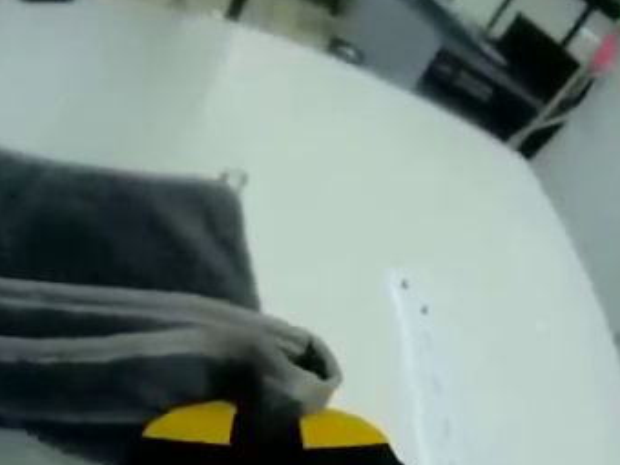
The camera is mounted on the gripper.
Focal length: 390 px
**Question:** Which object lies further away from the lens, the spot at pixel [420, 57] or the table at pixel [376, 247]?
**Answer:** The spot at pixel [420, 57], it's more distant.

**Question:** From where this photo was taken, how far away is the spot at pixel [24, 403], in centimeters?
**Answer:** 10.2 cm, roughly.

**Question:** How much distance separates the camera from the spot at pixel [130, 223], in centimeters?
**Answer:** Roughly 25.2 cm from the viewpoint.

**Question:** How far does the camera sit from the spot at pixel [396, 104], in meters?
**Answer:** That's 0.652 m.

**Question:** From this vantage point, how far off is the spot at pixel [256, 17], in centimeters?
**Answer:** It's about 250.2 cm away.

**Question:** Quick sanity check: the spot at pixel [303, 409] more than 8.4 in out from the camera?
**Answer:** No

